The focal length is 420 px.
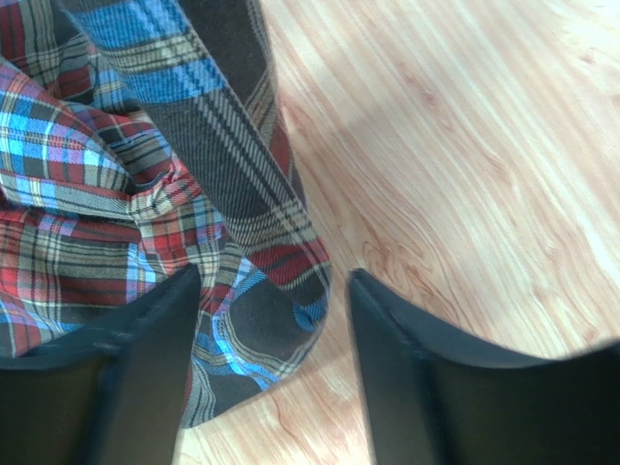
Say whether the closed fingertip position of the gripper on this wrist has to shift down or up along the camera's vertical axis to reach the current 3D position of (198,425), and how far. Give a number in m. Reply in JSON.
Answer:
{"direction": "down", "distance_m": 0.114}

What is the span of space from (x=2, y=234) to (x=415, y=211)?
254 mm

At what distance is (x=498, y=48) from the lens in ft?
0.884

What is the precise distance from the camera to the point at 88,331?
0.086 metres

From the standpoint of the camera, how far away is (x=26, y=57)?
0.901 ft

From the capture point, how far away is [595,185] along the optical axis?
0.268 meters

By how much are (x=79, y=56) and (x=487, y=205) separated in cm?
29.0

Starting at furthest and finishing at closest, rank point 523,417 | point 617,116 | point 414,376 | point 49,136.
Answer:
point 617,116
point 49,136
point 414,376
point 523,417

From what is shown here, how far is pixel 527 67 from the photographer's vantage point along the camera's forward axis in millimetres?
269

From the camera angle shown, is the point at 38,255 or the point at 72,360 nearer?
the point at 72,360

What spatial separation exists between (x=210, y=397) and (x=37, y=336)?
12.7cm

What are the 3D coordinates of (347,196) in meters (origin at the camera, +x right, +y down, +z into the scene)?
(0.023, -0.024, 0.273)

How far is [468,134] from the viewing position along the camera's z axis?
0.887 ft

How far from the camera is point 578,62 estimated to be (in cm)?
26.8

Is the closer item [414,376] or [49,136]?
[414,376]

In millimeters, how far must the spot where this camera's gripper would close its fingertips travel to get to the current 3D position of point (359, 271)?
31

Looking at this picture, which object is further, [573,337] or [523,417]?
[573,337]

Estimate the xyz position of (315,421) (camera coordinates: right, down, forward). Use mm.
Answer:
(3, 124, 273)

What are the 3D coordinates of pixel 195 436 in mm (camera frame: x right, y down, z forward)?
(-78, 138, 276)

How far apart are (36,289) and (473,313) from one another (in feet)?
0.894

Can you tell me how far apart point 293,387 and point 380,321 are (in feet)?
0.632

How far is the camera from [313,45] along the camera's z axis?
27.3 centimetres

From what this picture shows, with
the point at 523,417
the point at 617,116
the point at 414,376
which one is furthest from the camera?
the point at 617,116

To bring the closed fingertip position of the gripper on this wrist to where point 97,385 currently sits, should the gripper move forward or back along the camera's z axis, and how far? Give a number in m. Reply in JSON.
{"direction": "back", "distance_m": 0.085}

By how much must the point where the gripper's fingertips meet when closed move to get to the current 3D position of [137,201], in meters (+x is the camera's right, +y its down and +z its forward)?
(-0.092, -0.036, 0.097)

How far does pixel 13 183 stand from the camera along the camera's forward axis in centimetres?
22.5

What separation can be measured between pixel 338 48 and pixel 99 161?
0.544ft
